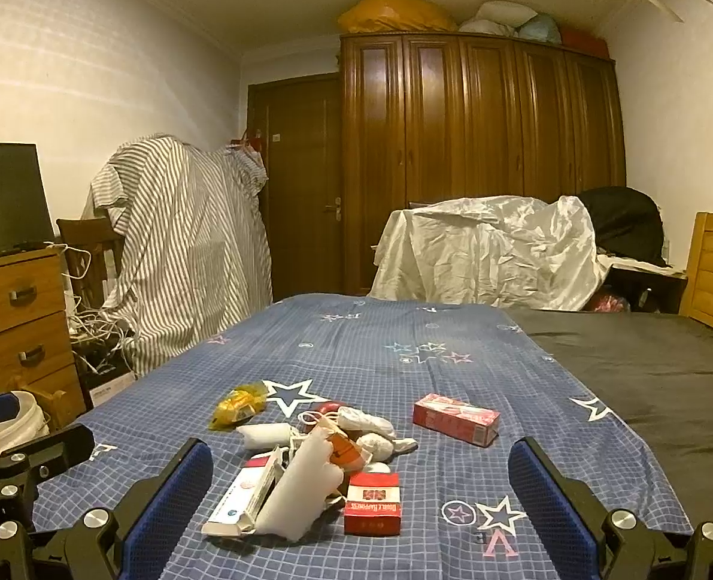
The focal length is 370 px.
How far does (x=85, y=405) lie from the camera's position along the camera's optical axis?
94.8 centimetres

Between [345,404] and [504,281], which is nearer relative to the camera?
[345,404]

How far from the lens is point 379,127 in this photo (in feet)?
6.942

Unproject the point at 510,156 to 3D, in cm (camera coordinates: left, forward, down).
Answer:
(-92.0, 200.8, -83.6)

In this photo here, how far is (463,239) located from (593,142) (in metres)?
1.304

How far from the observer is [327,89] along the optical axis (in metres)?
2.567

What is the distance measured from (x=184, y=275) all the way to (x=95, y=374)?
0.602 meters

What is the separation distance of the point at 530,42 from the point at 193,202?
2.309 metres

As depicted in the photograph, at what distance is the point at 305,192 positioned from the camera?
8.913 ft

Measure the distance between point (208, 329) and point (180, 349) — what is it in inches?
8.60

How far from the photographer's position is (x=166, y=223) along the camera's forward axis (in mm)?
1444

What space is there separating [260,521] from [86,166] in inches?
68.83

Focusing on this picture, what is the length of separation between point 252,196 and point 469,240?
4.907 ft

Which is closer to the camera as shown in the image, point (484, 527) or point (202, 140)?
point (484, 527)

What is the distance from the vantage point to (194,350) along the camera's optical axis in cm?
78.3

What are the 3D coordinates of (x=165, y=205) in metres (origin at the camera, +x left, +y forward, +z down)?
(0.832, 1.445, -0.395)

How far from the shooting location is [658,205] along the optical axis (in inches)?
59.77

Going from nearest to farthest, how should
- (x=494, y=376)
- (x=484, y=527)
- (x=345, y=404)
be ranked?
(x=484, y=527) → (x=345, y=404) → (x=494, y=376)

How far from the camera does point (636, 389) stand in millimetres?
573

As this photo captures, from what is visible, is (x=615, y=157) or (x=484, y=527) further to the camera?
(x=615, y=157)

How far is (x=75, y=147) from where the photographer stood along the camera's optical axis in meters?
1.214

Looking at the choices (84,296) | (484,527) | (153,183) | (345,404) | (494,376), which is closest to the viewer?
(484,527)

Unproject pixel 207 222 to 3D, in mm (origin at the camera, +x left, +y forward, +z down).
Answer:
(741, 1732, -353)
